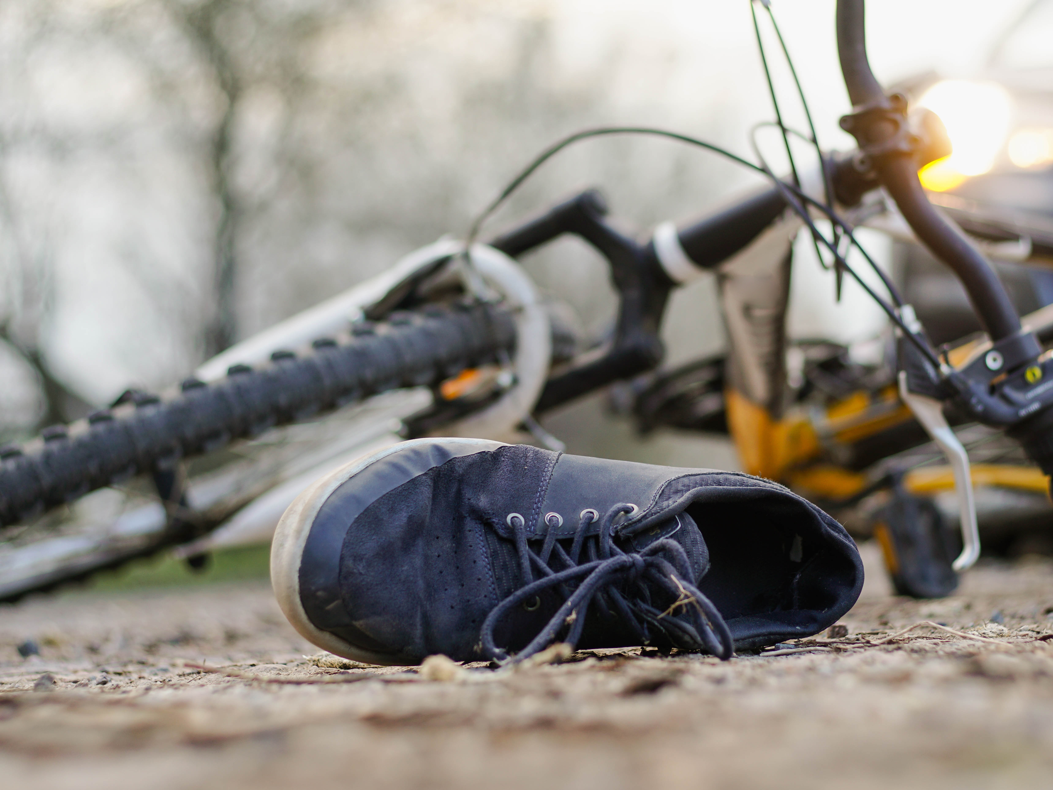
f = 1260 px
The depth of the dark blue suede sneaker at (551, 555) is 23.4 inches.
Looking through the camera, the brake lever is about 28.3 inches away.
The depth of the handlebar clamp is 28.7 inches.
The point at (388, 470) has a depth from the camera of 22.8 inches.
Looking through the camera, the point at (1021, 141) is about 47.1 inches away.
